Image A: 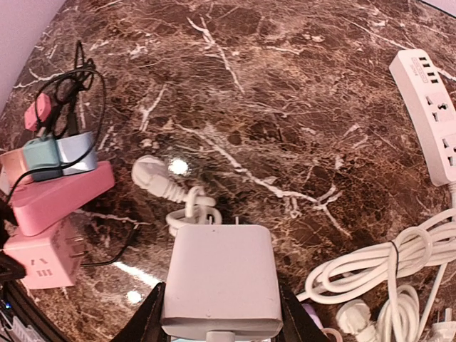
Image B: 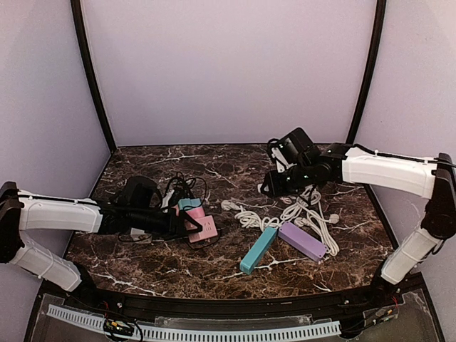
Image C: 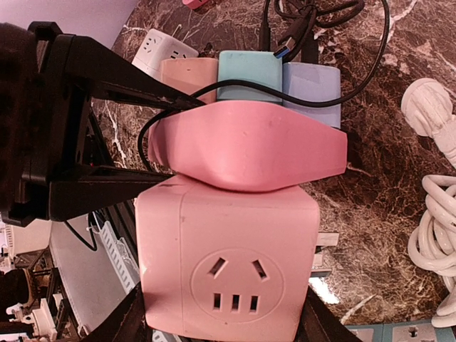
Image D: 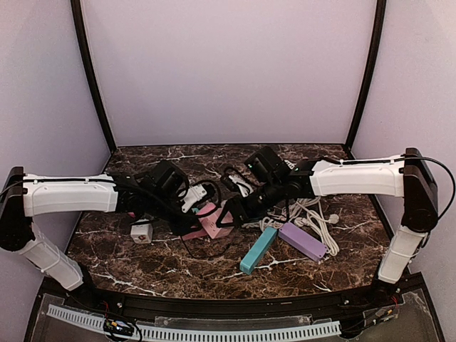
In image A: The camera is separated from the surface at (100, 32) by 14.5 in.
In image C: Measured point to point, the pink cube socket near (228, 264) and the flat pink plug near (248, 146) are 1.5 in apart.
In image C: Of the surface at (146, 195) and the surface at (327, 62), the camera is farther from the surface at (327, 62).
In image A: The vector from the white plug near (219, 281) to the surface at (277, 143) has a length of 7.8 in.
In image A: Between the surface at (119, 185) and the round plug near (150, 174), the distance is 4.0 in.
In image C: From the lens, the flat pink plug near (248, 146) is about 3.1 in away.
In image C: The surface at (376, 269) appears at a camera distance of 6.1 in.
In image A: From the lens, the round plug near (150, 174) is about 8.3 in away.
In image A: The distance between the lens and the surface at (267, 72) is 10.7 in.
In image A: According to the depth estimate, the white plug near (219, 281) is 3.0 in from the camera.
